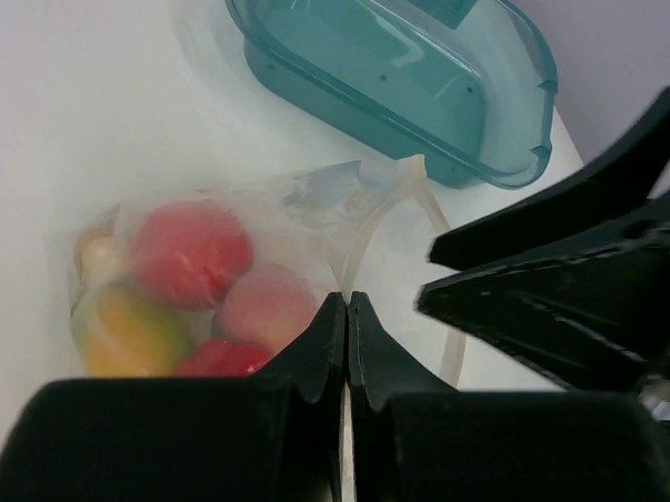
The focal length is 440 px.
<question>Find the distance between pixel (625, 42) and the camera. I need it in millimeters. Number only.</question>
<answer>564</answer>
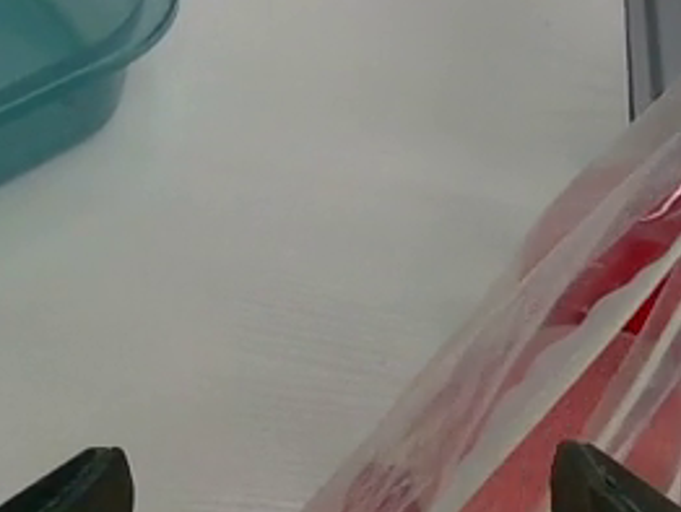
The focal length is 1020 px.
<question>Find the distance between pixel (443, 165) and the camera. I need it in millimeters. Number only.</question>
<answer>558</answer>
